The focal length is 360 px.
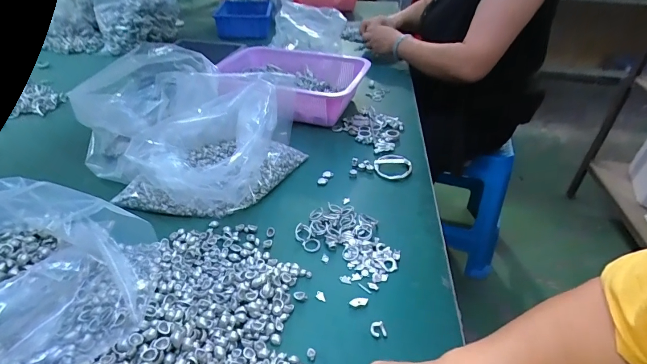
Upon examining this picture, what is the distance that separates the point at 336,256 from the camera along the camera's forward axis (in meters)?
0.434

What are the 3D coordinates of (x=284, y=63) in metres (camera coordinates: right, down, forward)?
(-0.093, -0.279, 0.840)

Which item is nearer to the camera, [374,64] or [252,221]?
[252,221]

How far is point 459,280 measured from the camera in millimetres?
1255

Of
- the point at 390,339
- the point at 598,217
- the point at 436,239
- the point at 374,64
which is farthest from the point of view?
the point at 598,217

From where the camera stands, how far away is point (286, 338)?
34.6 cm

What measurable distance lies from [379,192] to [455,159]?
0.568 m

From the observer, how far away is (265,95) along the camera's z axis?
566mm

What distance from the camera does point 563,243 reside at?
4.716 ft

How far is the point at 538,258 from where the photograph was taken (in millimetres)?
1411

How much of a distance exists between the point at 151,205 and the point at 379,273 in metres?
0.318

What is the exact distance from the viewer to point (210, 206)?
0.489 m

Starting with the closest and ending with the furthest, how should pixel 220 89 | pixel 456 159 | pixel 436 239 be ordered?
pixel 436 239
pixel 220 89
pixel 456 159

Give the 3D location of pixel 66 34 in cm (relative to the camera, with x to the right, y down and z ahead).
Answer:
(-79.3, -45.5, 109.8)

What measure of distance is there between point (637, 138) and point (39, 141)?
7.243ft

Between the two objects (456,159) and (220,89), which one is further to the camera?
(456,159)

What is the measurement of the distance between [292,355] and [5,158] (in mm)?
605

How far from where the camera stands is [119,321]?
1.019 feet

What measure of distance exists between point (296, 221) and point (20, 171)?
0.477 metres

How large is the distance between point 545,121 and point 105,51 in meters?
1.773

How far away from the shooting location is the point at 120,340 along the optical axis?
0.985 ft

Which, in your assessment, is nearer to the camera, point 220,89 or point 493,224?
point 220,89

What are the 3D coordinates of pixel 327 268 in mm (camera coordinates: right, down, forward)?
(4, 102, 421)
